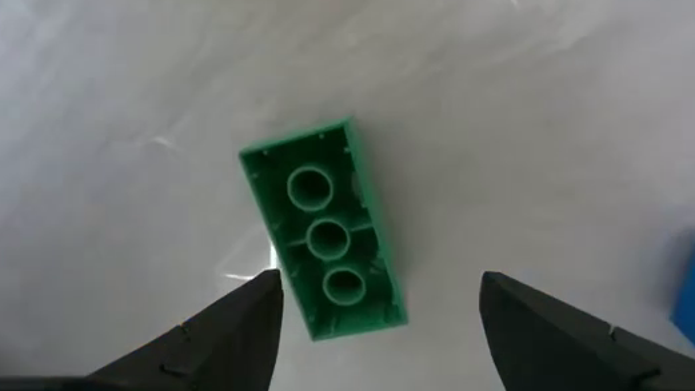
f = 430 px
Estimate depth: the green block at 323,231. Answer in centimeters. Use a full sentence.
The green block at 323,231 sits 12.5 centimeters from the camera.

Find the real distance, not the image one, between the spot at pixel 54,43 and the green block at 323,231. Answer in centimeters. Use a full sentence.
The distance from the spot at pixel 54,43 to the green block at 323,231 is 10.3 centimeters.

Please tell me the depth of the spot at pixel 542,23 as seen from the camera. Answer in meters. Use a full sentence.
The camera is separated from the spot at pixel 542,23 by 0.119 meters.

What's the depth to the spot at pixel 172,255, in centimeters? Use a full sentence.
The spot at pixel 172,255 sits 15.6 centimeters from the camera.

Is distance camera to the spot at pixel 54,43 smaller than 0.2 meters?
Yes.

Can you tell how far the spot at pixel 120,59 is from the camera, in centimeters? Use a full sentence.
Measured from the camera, the spot at pixel 120,59 is 13.5 centimeters away.

